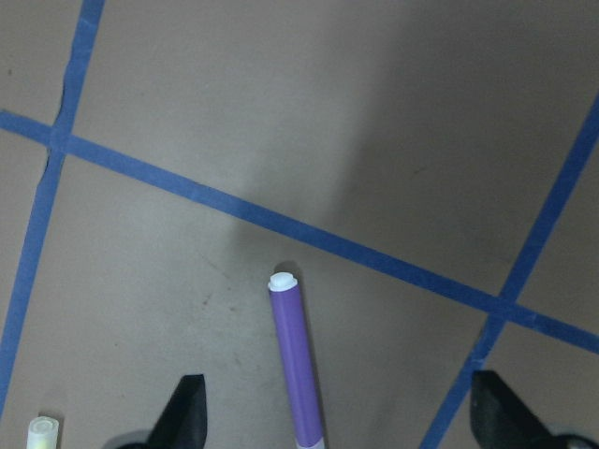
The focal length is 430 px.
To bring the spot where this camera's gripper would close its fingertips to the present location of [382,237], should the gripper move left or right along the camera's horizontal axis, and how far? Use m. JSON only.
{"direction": "right", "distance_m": 0.029}

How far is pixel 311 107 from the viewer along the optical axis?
207 millimetres

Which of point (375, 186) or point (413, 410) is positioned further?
point (413, 410)

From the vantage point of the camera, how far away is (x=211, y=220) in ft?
0.726

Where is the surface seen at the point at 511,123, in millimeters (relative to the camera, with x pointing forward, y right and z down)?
(207, 100, -49)

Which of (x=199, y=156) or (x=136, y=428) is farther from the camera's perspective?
(x=136, y=428)

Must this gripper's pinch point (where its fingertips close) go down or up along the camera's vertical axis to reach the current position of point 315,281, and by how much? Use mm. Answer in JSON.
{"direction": "up", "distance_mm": 29}

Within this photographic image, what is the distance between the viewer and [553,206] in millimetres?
215

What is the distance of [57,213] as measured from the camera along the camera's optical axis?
22.2cm

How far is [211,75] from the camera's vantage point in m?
0.205

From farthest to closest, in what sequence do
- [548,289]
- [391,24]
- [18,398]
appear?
1. [18,398]
2. [548,289]
3. [391,24]

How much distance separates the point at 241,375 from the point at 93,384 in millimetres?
84

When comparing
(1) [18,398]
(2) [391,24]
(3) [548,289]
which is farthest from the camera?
(1) [18,398]

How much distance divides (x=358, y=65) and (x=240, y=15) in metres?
0.059

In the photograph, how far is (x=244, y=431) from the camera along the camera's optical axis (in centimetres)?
25.1

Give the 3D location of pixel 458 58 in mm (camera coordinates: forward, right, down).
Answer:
(201, 72, -78)

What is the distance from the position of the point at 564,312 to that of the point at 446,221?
0.271 feet

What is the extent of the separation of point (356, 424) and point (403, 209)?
5.02 inches

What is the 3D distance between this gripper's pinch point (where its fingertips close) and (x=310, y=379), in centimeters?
7.6

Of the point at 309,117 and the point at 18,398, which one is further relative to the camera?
the point at 18,398

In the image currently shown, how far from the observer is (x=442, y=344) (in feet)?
0.770

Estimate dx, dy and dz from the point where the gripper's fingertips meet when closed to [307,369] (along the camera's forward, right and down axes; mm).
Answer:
(69, -10, 18)

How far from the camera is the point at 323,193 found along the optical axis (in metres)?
0.217

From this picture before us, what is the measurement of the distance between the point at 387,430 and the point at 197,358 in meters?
0.116

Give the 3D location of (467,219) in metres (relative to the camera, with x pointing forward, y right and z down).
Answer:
(0.218, 0.083, -0.003)

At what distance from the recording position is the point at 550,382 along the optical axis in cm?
23.9

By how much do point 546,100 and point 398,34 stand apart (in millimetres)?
77
